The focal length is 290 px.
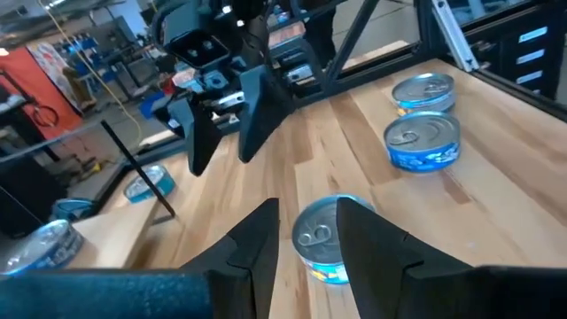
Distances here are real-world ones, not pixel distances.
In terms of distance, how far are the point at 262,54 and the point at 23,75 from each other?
499.5 centimetres

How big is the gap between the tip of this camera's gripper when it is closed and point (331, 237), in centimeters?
17.4

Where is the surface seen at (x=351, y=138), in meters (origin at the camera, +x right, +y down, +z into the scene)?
(0.103, -0.037, 0.449)

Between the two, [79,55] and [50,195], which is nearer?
[50,195]

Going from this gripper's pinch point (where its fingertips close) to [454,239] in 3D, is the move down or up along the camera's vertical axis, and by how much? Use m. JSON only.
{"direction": "down", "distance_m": 0.051}

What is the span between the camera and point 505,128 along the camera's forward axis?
1.125 ft

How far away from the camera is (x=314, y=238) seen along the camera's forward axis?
277 mm

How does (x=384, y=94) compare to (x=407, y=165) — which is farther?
(x=384, y=94)

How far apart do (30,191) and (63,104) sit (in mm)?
2104

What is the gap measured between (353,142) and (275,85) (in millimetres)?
224

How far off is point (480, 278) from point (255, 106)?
0.716ft

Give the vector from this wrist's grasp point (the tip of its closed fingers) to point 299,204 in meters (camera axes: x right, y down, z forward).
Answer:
(0.009, 0.035, 0.262)

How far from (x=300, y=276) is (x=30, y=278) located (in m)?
0.27

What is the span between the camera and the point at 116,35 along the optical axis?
4.58m

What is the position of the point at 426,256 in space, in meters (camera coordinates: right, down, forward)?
(0.031, 0.021, 0.063)

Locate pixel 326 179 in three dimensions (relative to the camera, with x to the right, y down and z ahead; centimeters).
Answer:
(5.6, 2.4, 39.3)

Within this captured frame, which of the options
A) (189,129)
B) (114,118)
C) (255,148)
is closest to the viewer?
(255,148)

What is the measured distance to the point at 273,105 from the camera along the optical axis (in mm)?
261

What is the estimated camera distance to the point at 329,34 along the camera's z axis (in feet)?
5.51

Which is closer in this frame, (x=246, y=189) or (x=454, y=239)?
(x=454, y=239)

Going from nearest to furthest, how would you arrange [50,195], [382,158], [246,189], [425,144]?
1. [425,144]
2. [382,158]
3. [246,189]
4. [50,195]

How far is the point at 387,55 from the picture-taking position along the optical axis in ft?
2.05

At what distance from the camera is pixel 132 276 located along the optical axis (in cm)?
3.5

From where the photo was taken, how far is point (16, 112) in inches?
134.53

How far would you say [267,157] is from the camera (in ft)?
1.64

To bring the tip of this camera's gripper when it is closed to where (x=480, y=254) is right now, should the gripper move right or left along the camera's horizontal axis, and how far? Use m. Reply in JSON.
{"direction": "right", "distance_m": 0.153}

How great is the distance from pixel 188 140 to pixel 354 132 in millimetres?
281
